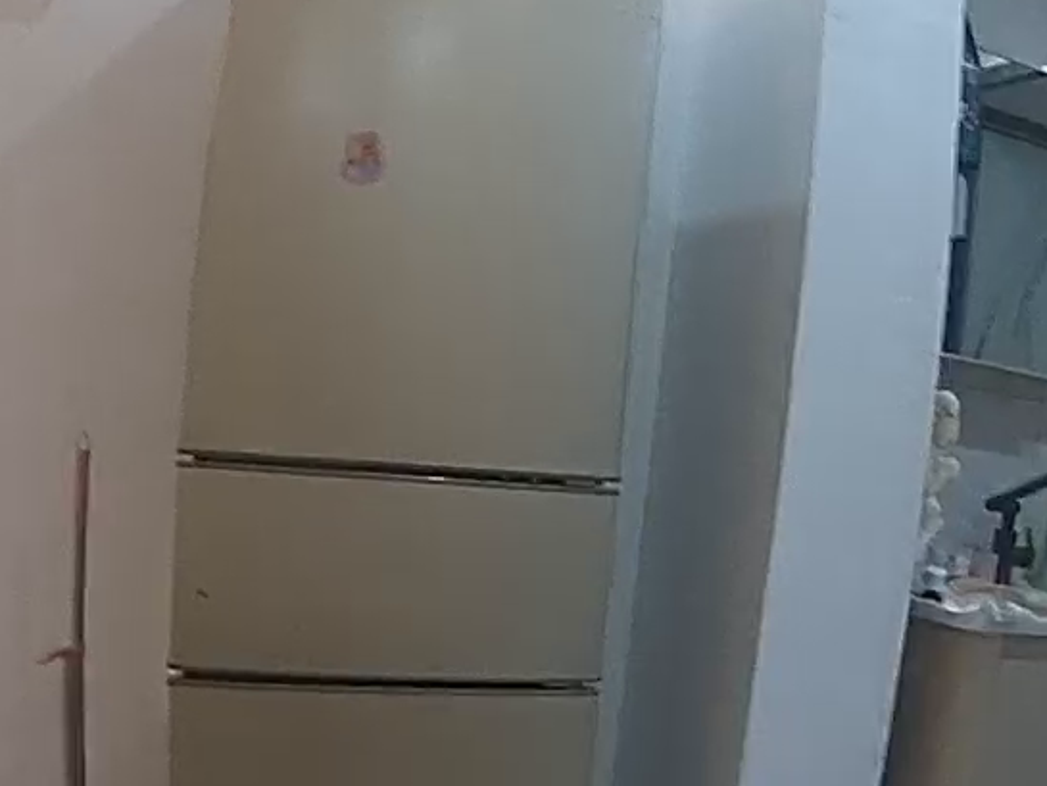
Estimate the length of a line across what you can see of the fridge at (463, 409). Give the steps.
True span ≈ 50.8 cm
Endpoints: (185, 387), (622, 423)
Apparent span = sqrt((622 - 185)^2 + (423 - 387)^2) = 438 px
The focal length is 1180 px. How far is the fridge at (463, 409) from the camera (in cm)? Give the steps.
Distance from the camera = focal length * true span / apparent span = 1180 * 50.8 / 438 = 136.9 cm
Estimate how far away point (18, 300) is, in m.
1.601
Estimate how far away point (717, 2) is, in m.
1.814
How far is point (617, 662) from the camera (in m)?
2.022
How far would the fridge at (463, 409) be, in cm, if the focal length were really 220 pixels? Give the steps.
Distance from the camera = focal length * true span / apparent span = 220 * 50.8 / 438 = 25.5 cm
